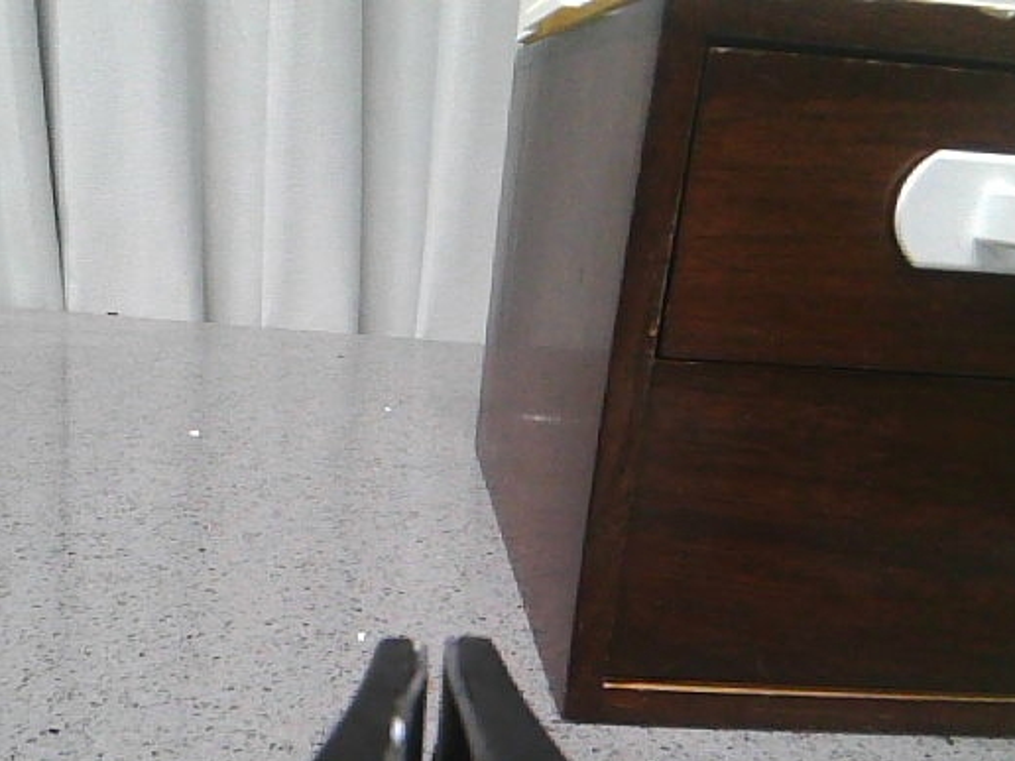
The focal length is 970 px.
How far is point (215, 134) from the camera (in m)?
0.73
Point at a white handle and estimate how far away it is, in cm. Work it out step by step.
Position in the image: (992, 211)
Opposite edges: (978, 273), (987, 153)
Size in the image = √((987 − 978)² + (273 − 153)²) = 120 px
Real size ≈ 3.1 cm
Distance from the camera = focal length × real size ÷ size in the image = 970 × 3.1 ÷ 120 = 25.1 cm
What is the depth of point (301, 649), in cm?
33.1
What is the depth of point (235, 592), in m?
0.36
